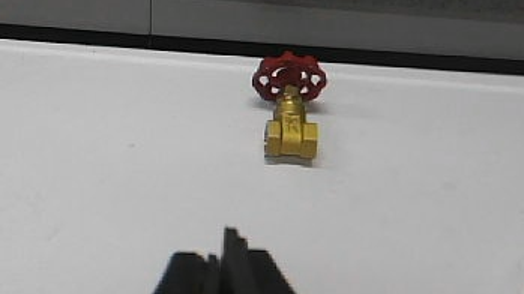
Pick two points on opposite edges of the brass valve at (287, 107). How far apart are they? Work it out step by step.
Real size ≈ 7.4 cm
Edges: (285, 155), (290, 52)
Size in pixels = √((290 − 285)² + (155 − 52)²) = 103 px
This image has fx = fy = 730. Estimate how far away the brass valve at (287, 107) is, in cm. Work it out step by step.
Depth = focal length × real size ÷ size in pixels = 730 × 7.4 ÷ 103 = 52.4 cm
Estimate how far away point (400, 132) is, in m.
0.525
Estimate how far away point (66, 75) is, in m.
0.554
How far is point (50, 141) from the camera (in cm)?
49.6
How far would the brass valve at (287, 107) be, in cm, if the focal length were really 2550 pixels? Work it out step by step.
Depth = focal length × real size ÷ size in pixels = 2550 × 7.4 ÷ 103 = 183.2 cm
